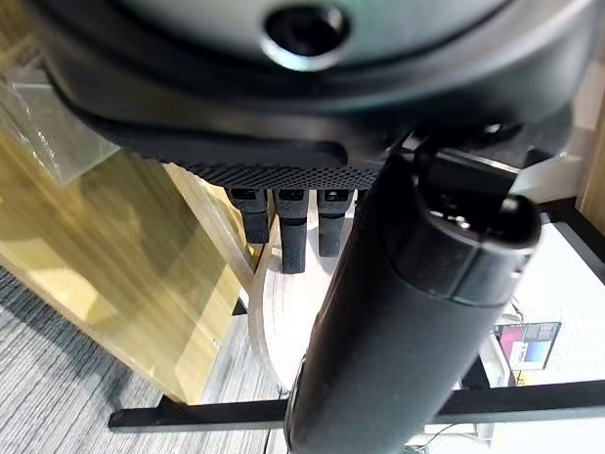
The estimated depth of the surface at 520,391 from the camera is 240 mm.
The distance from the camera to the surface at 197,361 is 387 mm.
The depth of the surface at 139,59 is 52 mm.
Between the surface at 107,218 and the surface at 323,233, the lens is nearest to the surface at 323,233.
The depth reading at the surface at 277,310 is 182 mm.
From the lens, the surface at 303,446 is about 81 mm away.
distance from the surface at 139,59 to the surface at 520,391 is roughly 335 mm
